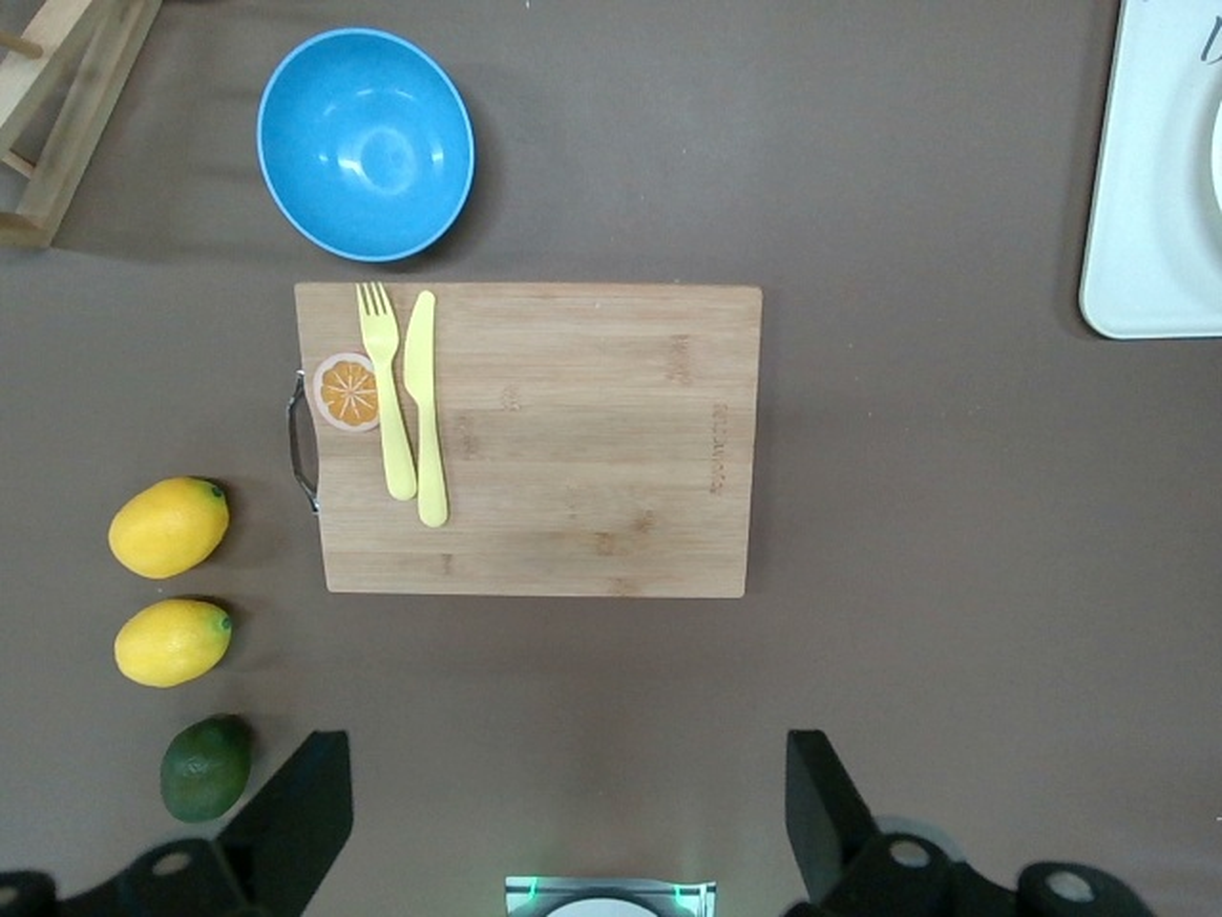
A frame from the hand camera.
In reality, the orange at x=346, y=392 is 4.5 cm wide.
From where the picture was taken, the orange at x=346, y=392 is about 53.2 cm away.
